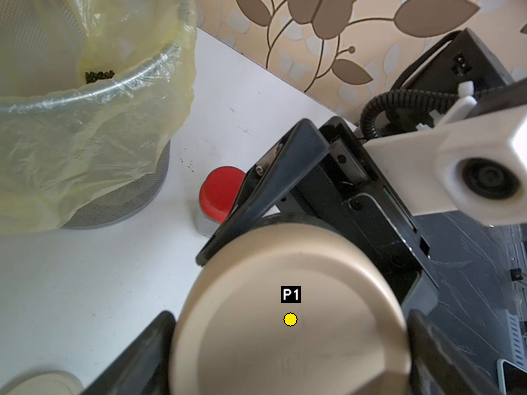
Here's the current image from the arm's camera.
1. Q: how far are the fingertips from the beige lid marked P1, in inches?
0.6 in
